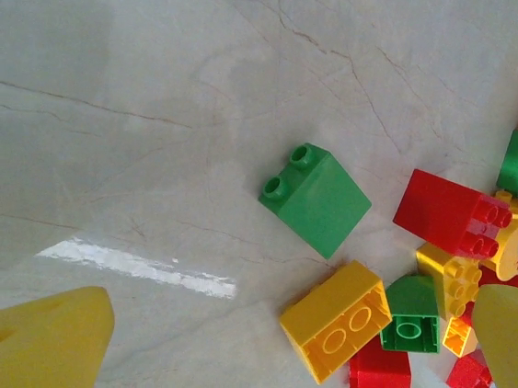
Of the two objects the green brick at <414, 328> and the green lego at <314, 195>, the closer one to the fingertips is the green lego.
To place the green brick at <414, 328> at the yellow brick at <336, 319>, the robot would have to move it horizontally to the left in the image.
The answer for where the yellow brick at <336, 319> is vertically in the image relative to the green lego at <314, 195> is down.
